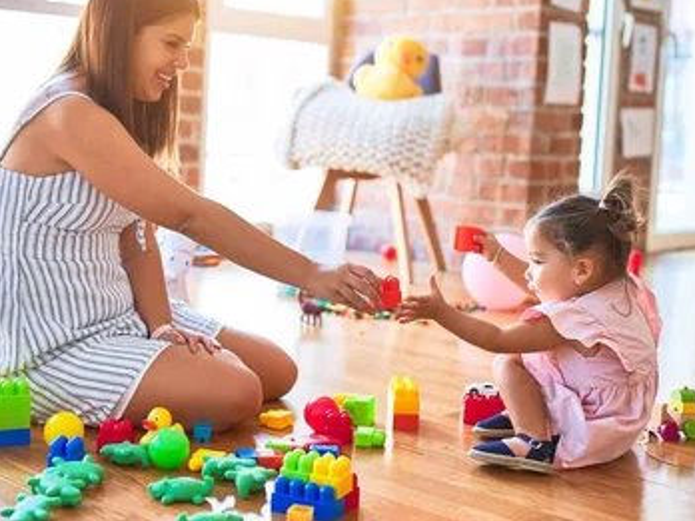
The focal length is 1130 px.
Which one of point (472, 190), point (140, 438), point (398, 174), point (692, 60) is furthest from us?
point (692, 60)

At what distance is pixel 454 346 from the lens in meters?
2.69

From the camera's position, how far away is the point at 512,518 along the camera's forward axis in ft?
5.01

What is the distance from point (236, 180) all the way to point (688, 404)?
8.44 ft

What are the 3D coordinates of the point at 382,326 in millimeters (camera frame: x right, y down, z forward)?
(90, 169, 2904)

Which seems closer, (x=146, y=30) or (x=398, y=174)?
(x=146, y=30)

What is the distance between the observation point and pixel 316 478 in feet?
4.92

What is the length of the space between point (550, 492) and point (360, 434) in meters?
0.34

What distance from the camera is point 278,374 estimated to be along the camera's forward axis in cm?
212

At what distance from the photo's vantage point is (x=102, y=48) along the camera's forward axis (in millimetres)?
1828

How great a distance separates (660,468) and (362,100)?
201cm

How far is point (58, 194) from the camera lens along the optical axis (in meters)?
1.86

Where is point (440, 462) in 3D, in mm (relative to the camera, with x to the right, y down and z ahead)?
(145, 315, 1775)

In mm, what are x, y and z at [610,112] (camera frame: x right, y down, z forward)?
(1081, -608, 4619)

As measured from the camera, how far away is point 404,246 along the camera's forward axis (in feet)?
11.5

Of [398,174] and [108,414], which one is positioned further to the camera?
[398,174]

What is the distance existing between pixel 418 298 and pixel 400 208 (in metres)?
1.82

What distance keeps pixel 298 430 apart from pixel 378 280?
387 millimetres

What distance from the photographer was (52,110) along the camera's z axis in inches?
70.0

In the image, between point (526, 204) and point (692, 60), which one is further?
point (692, 60)

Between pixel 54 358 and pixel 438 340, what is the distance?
112cm

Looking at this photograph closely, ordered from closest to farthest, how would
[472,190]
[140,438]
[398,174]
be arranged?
1. [140,438]
2. [398,174]
3. [472,190]

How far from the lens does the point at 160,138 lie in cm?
198
